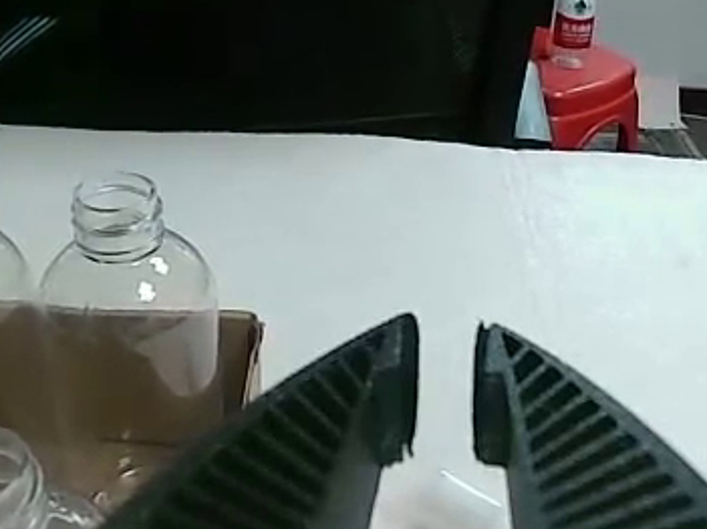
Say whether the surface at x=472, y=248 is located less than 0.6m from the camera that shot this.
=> yes
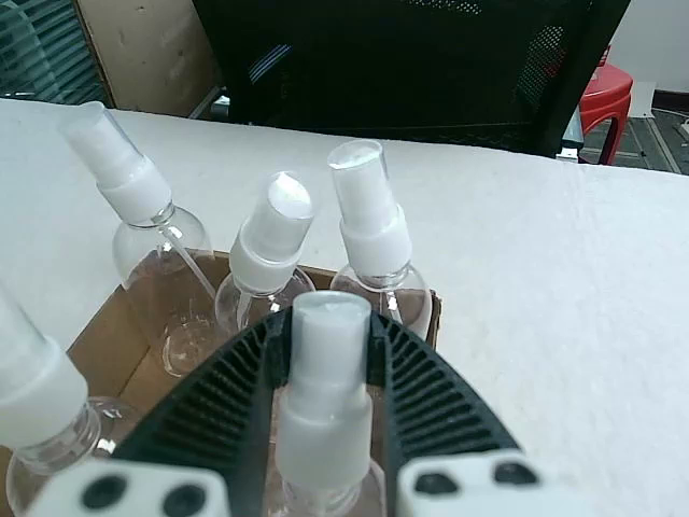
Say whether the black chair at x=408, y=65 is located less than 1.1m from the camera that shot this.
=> yes
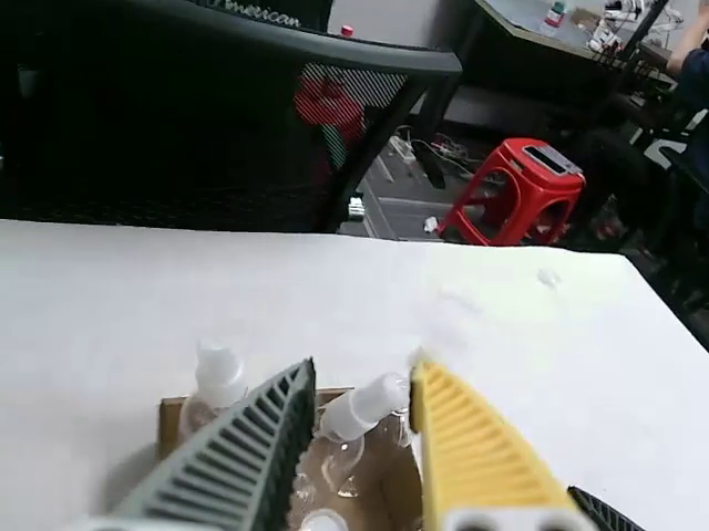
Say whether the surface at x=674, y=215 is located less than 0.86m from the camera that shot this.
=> no
